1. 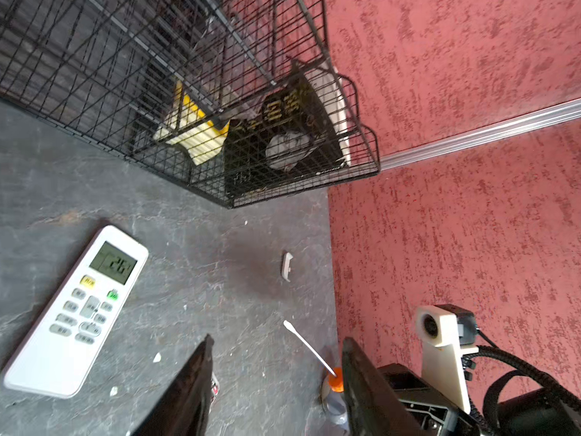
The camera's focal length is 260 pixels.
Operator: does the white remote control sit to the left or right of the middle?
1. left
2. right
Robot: 1
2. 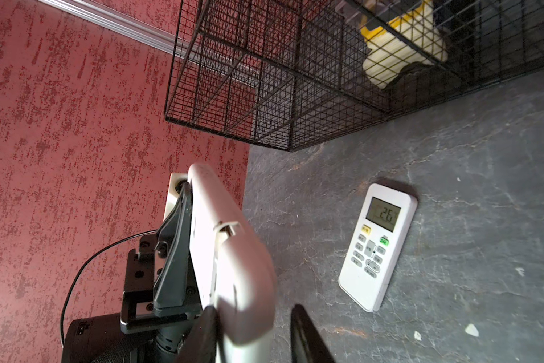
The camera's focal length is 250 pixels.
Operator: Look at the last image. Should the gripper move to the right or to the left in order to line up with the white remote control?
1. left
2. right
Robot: 2
